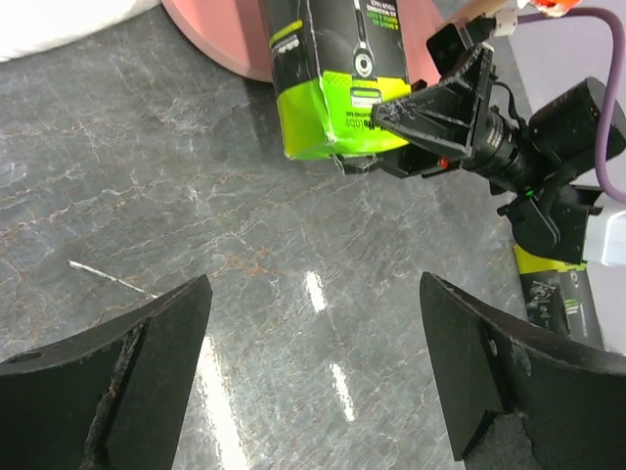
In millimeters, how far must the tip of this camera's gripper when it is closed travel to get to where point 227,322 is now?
180

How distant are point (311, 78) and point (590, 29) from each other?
0.640 metres

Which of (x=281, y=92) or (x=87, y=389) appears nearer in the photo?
(x=87, y=389)

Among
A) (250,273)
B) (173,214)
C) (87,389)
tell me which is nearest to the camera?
(87,389)

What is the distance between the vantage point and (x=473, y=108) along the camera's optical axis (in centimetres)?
31.0

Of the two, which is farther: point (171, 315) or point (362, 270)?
point (362, 270)

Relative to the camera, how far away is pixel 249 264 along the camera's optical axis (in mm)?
328

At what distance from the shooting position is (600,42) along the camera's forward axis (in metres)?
0.630

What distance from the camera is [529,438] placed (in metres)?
0.072

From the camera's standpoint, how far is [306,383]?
0.334 meters

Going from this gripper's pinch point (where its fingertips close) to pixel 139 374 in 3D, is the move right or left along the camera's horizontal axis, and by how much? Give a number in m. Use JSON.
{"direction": "left", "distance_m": 0.041}

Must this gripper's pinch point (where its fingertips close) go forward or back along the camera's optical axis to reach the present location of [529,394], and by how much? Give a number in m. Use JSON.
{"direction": "back", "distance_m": 0.078}

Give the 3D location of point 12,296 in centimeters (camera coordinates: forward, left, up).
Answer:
(23.5, 19.0, -3.7)

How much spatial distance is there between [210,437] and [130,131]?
0.787ft

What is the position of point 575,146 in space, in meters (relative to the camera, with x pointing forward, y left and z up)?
(0.333, -0.226, 0.079)

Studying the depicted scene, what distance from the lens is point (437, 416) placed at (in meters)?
0.412

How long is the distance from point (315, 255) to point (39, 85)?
25.1 centimetres

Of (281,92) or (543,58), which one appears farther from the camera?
(543,58)

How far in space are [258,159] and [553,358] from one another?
1.042 feet

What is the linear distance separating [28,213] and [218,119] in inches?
6.41

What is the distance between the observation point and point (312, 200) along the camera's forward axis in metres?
0.379

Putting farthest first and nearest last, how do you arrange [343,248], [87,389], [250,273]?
[343,248] → [250,273] → [87,389]

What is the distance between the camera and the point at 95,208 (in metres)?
0.271

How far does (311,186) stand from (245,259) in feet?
0.344

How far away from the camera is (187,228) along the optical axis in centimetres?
30.5

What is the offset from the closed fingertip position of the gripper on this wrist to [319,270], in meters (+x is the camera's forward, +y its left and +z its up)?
(0.217, -0.003, -0.014)

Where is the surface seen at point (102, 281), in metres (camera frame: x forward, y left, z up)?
(0.264, 0.150, -0.031)
